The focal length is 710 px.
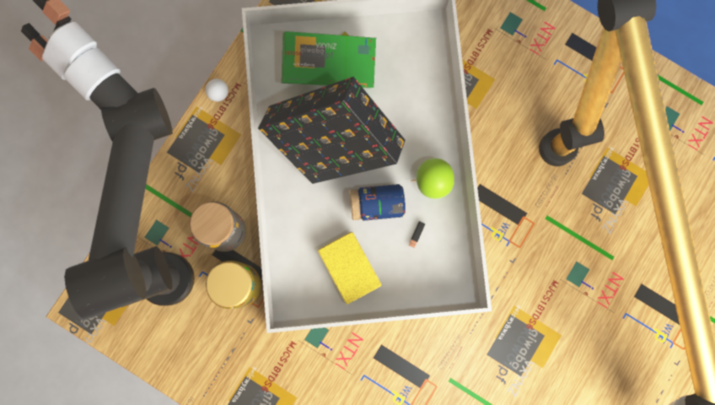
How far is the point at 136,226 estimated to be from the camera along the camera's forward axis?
1007 millimetres

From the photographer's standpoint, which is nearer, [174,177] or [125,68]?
[174,177]

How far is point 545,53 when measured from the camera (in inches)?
55.53

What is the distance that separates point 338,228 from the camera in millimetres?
1355

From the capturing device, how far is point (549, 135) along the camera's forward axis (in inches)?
53.28

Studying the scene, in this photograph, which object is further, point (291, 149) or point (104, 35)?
point (104, 35)

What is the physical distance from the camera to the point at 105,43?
2.281 m

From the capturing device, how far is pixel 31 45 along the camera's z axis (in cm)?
109.5

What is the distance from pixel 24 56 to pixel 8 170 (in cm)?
36.8

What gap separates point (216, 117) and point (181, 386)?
0.511 meters

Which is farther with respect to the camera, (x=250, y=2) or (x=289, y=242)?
(x=250, y=2)

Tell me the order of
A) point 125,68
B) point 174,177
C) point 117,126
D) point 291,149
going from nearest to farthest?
point 117,126, point 291,149, point 174,177, point 125,68

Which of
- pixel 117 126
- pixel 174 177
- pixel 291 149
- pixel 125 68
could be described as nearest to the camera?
pixel 117 126

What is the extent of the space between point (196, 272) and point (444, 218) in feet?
1.574

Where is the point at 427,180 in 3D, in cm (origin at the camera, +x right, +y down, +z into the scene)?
(12.8, -4.1, 129.9)

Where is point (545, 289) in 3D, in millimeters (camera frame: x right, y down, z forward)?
(357, 165, 1350)

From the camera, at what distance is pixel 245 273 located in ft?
3.979

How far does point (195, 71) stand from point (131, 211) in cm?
135.8

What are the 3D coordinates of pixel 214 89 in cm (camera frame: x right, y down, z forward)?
(-26.9, -21.4, 134.6)

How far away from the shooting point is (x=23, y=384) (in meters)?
2.140

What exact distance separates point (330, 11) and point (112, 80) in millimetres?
481

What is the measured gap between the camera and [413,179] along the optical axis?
137.0cm

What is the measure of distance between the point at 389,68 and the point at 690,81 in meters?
0.597
